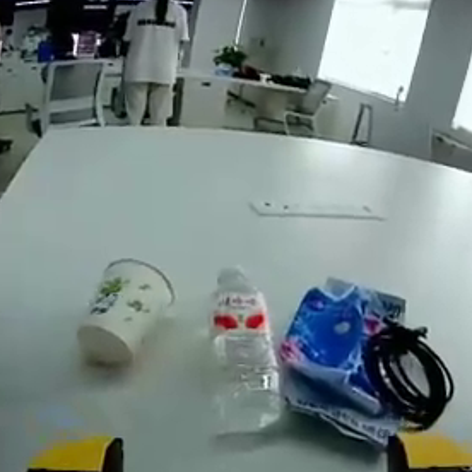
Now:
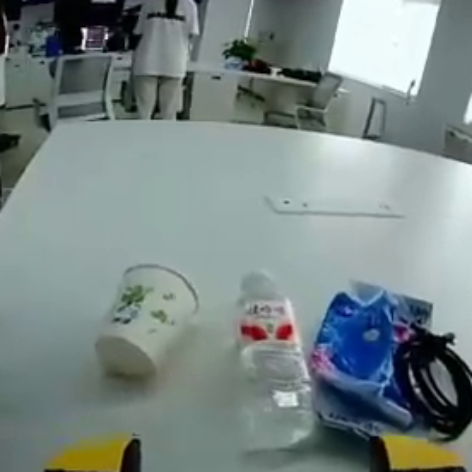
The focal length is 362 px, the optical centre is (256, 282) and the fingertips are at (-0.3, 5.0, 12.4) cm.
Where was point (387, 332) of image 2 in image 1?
[358, 325]
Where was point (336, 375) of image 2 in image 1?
[304, 364]
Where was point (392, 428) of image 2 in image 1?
[360, 415]
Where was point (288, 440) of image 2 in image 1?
[256, 424]
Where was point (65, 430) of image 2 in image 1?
[49, 415]
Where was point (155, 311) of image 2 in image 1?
[131, 301]
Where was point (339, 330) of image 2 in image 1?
[311, 324]
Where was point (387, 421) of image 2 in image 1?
[355, 408]
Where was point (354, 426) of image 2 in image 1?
[322, 412]
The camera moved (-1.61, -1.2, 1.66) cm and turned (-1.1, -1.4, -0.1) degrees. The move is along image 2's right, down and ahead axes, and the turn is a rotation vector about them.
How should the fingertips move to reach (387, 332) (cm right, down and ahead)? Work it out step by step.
In image 1: (358, 325)
Lens distortion: too large to triangulate
Depth by eye: about 32.4 cm
Right of the camera: about 12.4 cm
Down from the camera: about 4.7 cm
From the fingertips = (right, down, depth) - fingertips = (12.4, 4.7, 32.4) - (-0.3, 5.0, 12.4) = (12.7, -0.3, 20.0) cm
Between the fingers? no
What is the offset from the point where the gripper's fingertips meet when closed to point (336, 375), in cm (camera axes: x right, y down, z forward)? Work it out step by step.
In image 1: (304, 364)
Lens distortion: too large to triangulate
Depth by eye: about 28.0 cm
Right of the camera: about 6.4 cm
Down from the camera: about 7.5 cm
From the fingertips = (right, down, depth) - fingertips = (6.4, 7.5, 28.0) - (-0.3, 5.0, 12.4) = (6.7, 2.5, 15.6) cm
Between the fingers? no
